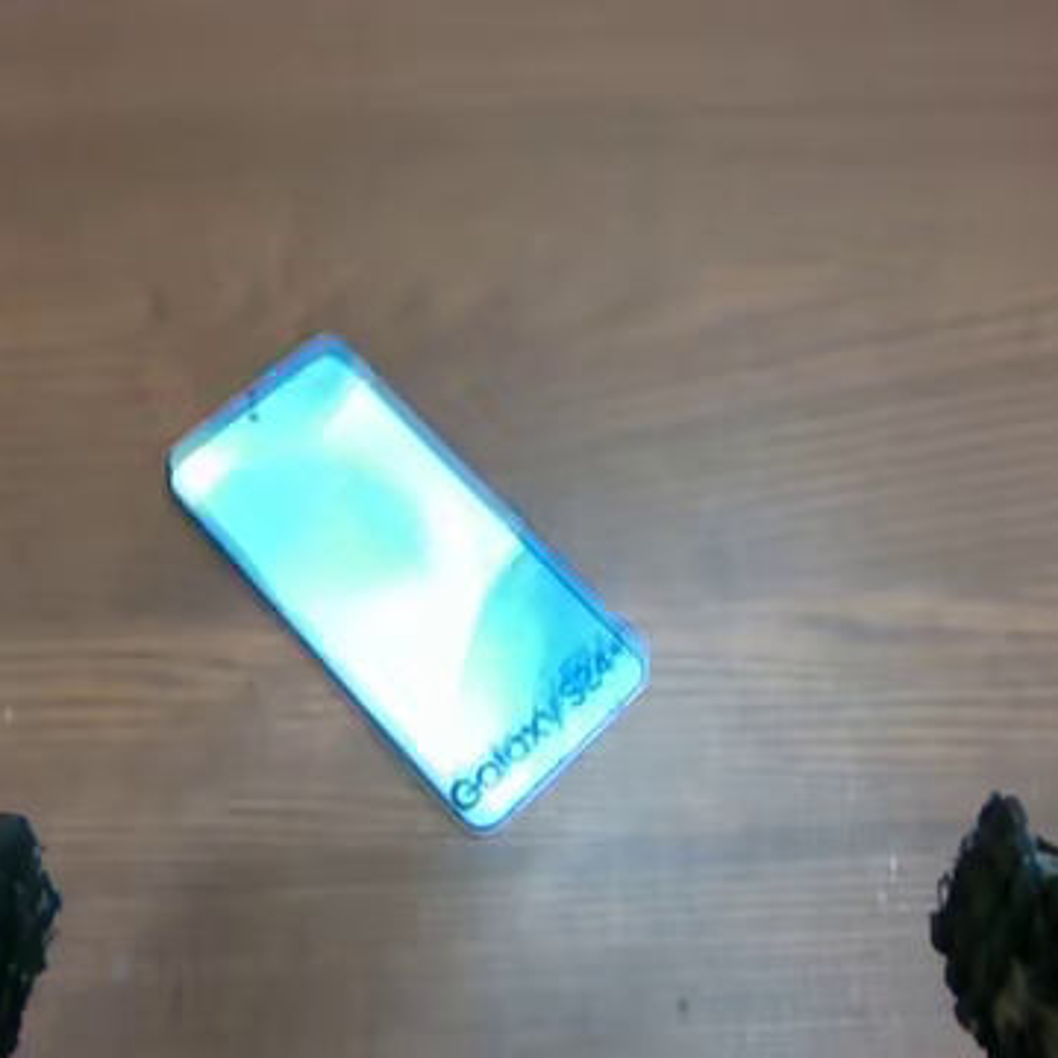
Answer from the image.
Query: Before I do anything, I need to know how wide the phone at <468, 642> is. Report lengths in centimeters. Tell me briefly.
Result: About 7.5 cm, judging by the image.
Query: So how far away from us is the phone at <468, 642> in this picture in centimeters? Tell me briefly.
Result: 29.4 cm or so.
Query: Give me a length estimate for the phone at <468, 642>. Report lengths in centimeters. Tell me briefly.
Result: I'd guess 16.0 cm.
